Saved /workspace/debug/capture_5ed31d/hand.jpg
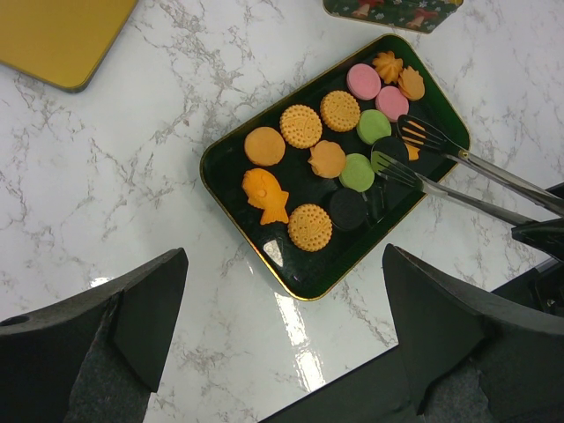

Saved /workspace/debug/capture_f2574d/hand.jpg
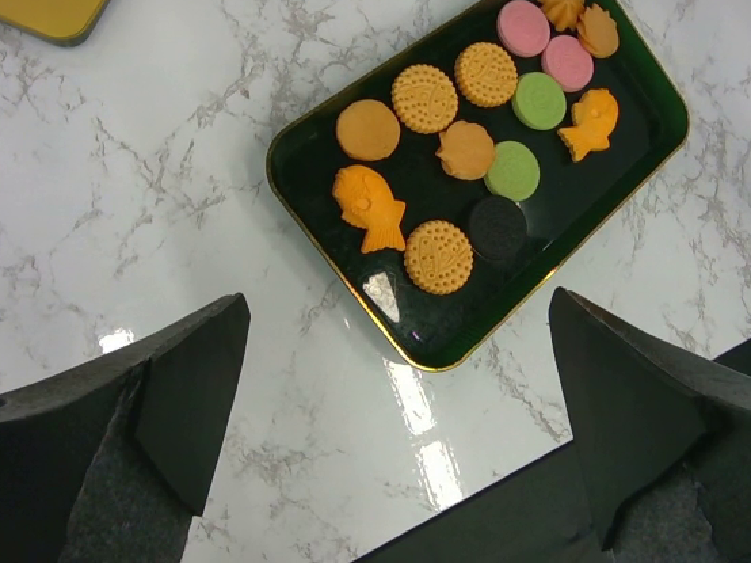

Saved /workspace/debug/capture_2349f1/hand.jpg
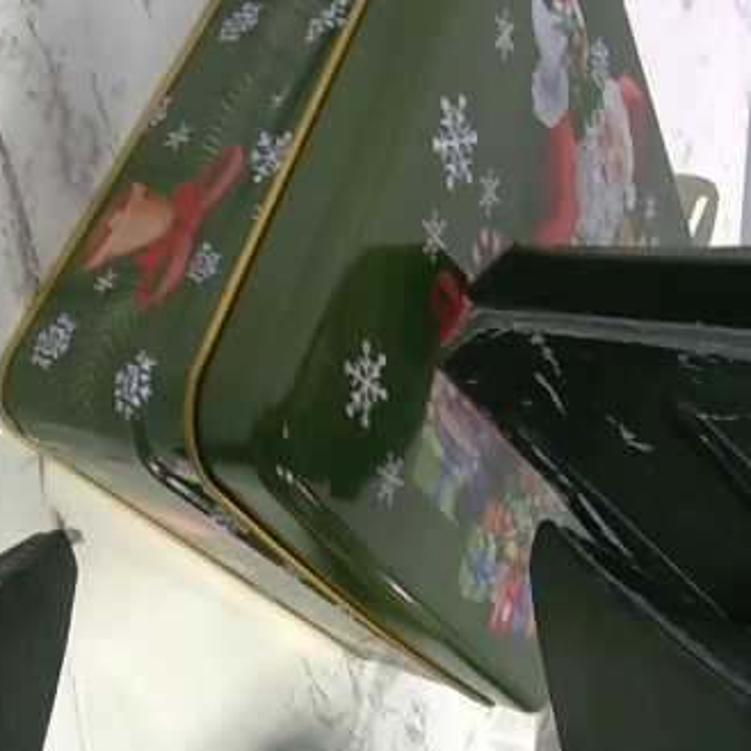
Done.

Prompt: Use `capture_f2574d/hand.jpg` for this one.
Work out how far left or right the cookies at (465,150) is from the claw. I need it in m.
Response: 0.045 m to the right

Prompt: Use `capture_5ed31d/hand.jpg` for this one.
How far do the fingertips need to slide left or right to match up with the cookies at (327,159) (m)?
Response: 0.045 m to the right

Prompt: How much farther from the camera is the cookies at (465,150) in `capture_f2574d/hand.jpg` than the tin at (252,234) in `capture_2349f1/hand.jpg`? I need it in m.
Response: 0.216 m

